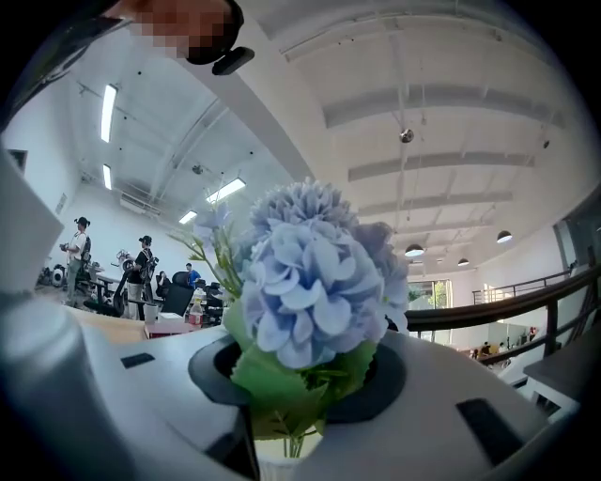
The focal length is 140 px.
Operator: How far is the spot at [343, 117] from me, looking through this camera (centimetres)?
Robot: around 173.2 centimetres
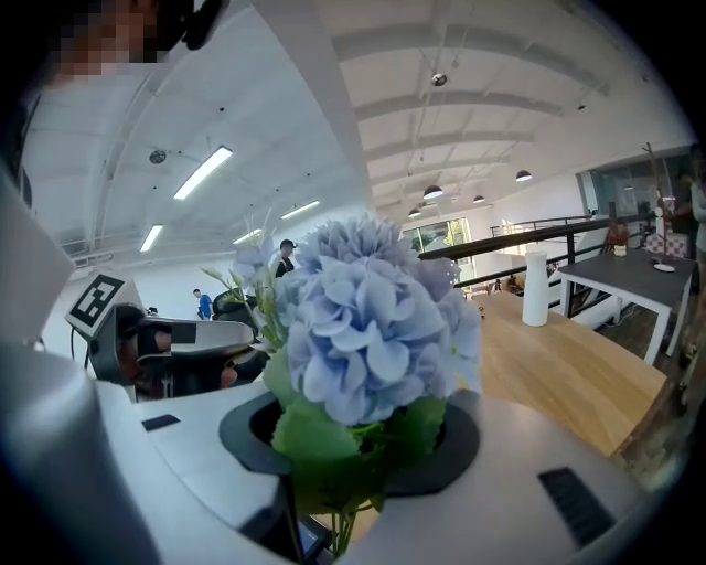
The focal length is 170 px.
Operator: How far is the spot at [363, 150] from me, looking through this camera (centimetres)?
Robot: around 144.5 centimetres
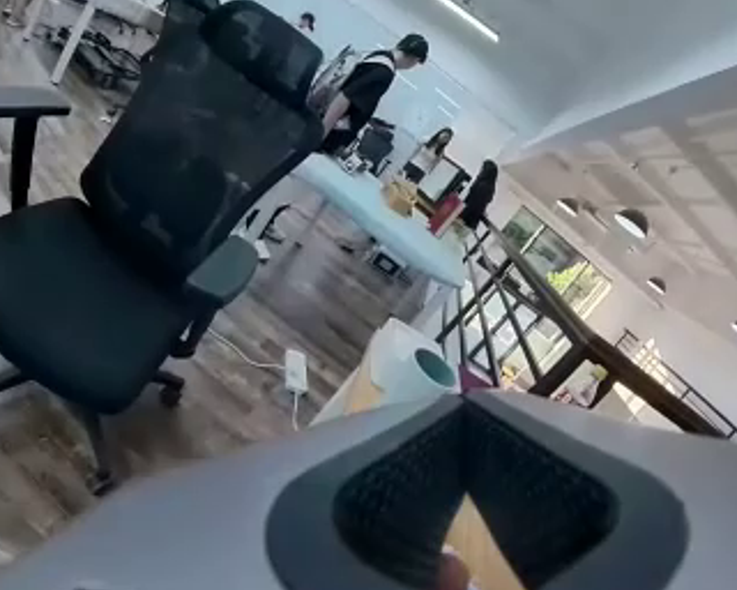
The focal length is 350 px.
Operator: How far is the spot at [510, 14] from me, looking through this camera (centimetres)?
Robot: around 373.3 centimetres
